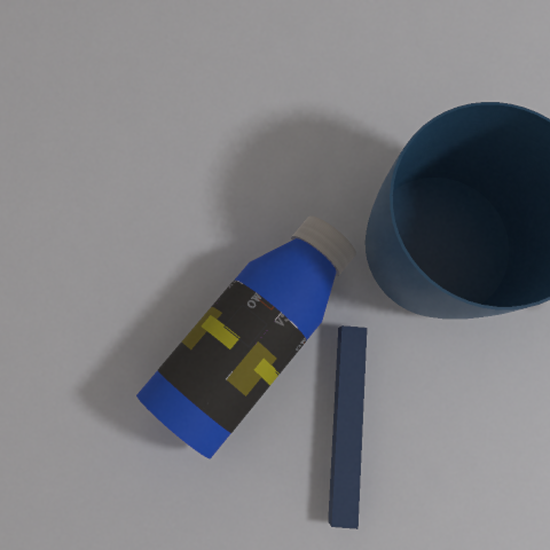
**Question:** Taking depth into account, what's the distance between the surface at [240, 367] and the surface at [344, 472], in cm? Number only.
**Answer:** 8

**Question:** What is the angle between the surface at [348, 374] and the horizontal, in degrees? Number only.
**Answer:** 0

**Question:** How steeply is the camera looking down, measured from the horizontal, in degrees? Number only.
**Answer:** 79

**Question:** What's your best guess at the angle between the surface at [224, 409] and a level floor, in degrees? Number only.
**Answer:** 36

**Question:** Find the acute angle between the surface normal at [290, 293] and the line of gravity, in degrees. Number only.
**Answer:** 8

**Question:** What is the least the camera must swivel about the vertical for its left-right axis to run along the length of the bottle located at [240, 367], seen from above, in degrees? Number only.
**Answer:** 51

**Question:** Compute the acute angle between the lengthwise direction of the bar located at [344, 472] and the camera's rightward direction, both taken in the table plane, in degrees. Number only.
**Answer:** 86

